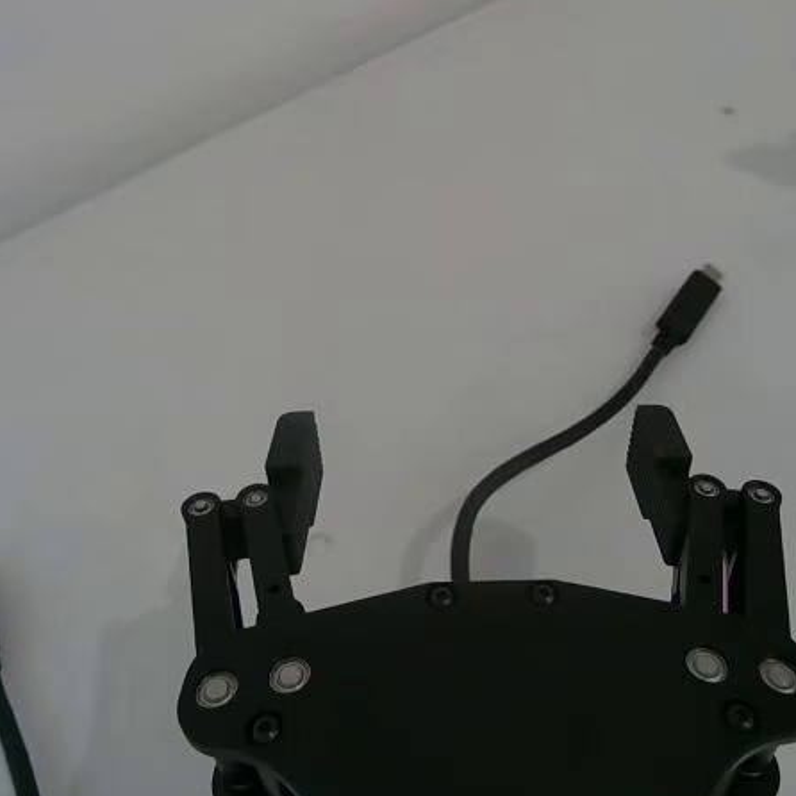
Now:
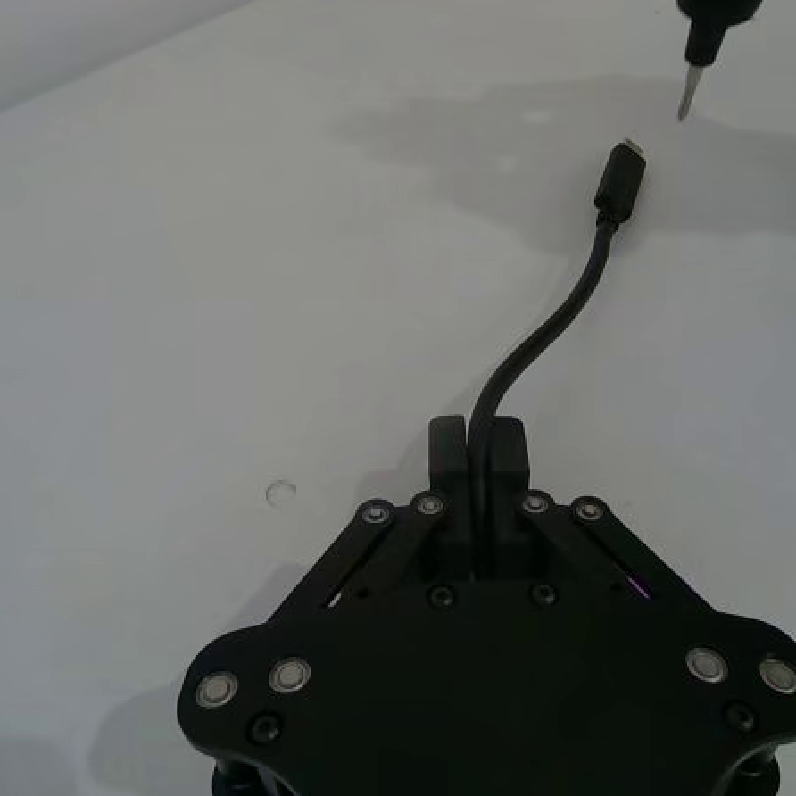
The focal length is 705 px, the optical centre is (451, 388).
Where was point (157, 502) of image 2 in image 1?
hidden
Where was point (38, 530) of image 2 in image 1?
[109, 581]
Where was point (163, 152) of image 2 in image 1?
[210, 240]
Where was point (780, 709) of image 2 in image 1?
on the gripper
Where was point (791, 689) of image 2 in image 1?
on the gripper
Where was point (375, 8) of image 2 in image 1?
[396, 103]
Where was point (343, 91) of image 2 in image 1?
[368, 182]
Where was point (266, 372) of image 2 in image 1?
hidden
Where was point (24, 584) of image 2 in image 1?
[98, 627]
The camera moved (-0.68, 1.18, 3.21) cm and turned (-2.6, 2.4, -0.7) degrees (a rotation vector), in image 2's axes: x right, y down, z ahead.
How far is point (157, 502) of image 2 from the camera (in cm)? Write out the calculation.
In image 1: hidden, so can't triangulate
Depth by eye ≈ 20.2 cm
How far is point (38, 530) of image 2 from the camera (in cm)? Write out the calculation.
In image 1: (109, 581)
Lens distortion: small
Without the rotation = (109, 581) rotated by (2.6, -2.4, 0.7) degrees = (74, 546)
Shift in x = 74 - 38 = 36 px
Pixels from centre = 74 - 451 = -377 px
Depth = (focal length · move right - pixels from centre · move ahead) / shift = (705 · (-0.68) - (-377) · 3.21) / 36 = (-479.4 - (-1210.17)) / 36 = 730.77 / 36 = 20.3 cm
